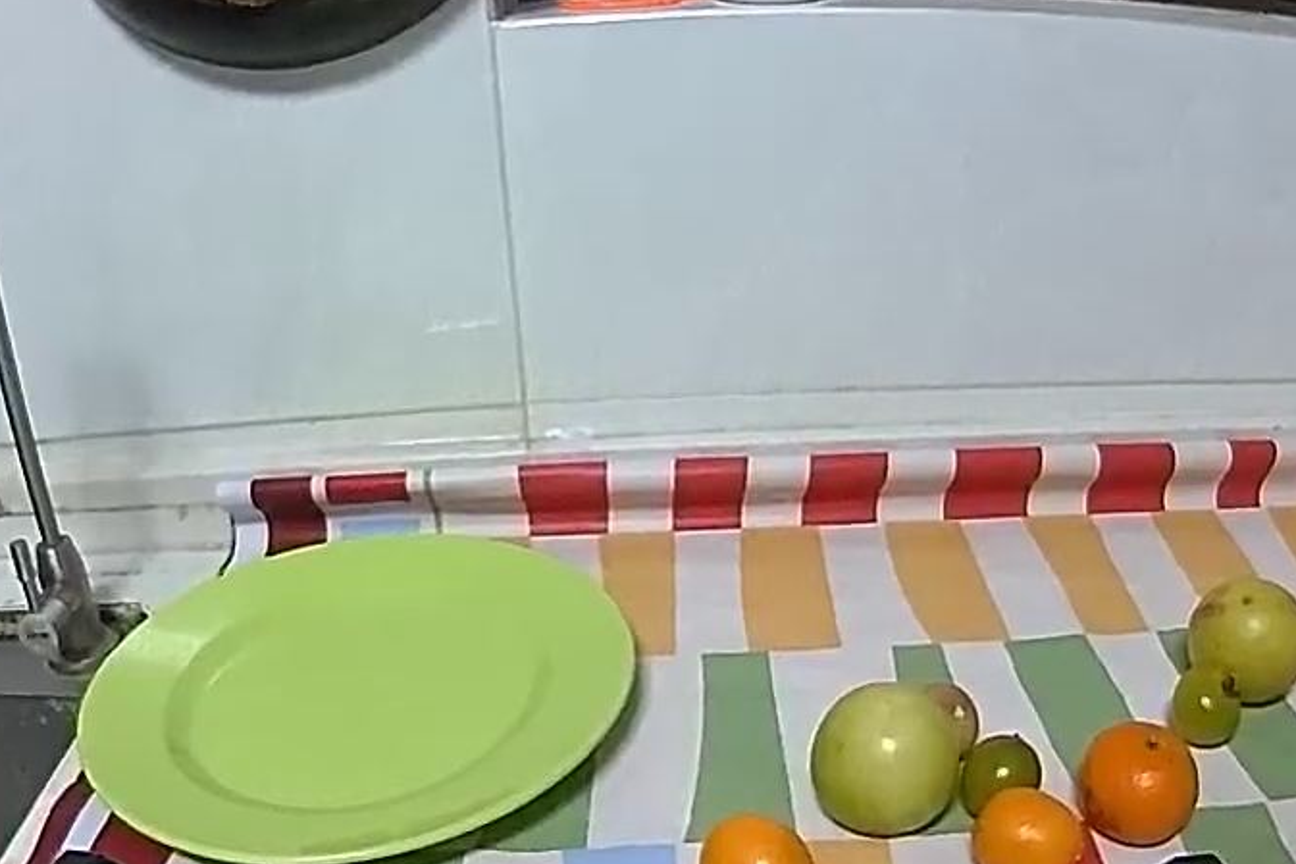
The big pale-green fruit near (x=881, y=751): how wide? 4.8cm
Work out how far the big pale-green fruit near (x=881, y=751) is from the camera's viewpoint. 36.5cm
